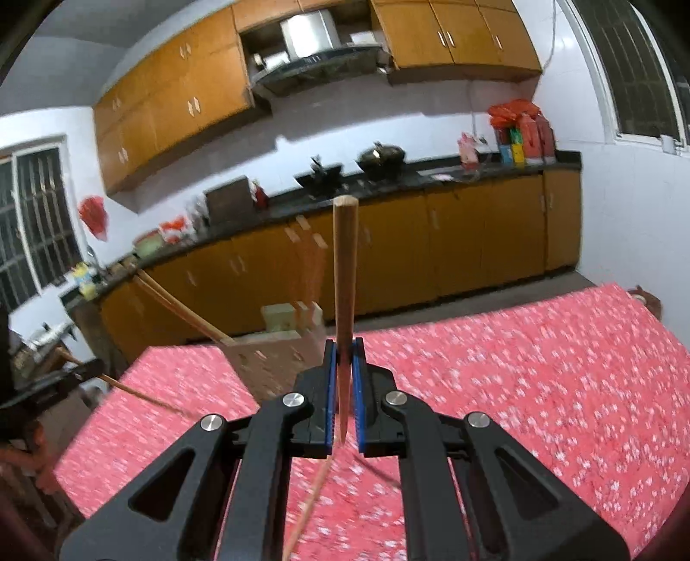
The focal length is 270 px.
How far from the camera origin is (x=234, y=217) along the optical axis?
1.909 m

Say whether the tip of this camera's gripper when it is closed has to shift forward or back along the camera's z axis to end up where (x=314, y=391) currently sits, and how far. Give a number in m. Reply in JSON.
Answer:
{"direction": "back", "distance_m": 0.044}

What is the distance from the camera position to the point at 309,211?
4.569 ft

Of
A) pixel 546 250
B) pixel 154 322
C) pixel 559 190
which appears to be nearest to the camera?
pixel 559 190

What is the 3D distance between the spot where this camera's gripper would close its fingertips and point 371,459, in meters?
0.212

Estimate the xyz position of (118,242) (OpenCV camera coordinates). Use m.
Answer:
(-2.072, -0.348, 1.772)

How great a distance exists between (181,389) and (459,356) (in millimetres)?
517

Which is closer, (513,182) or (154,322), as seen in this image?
(513,182)

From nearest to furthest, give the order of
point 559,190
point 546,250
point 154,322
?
point 559,190, point 546,250, point 154,322

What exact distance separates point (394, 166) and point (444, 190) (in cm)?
37.3

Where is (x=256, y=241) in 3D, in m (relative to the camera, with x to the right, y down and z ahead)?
(-0.505, -0.226, 1.470)

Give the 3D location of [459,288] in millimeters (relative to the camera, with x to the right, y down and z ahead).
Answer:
(709, 53, 1527)

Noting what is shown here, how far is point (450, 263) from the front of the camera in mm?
1461

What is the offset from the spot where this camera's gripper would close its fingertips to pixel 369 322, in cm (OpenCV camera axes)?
(15.4, 22.6, 150.8)

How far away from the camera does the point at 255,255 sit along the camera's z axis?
150.8 cm

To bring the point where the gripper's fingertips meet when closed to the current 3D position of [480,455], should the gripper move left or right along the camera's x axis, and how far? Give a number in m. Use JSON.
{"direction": "right", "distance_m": 0.034}

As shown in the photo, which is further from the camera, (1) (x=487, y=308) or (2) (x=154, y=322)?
(2) (x=154, y=322)

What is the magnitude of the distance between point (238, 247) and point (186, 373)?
113.2cm

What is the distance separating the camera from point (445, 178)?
4.167 ft

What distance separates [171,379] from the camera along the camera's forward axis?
46.0 cm

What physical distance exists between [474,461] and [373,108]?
2025 millimetres

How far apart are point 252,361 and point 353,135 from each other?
1.815 meters

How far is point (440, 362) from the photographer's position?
14.69 inches

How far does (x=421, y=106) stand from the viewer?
1.575 metres

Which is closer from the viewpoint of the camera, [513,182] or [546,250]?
[513,182]

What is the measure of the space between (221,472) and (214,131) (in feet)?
6.767

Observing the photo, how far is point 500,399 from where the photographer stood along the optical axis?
27.5cm
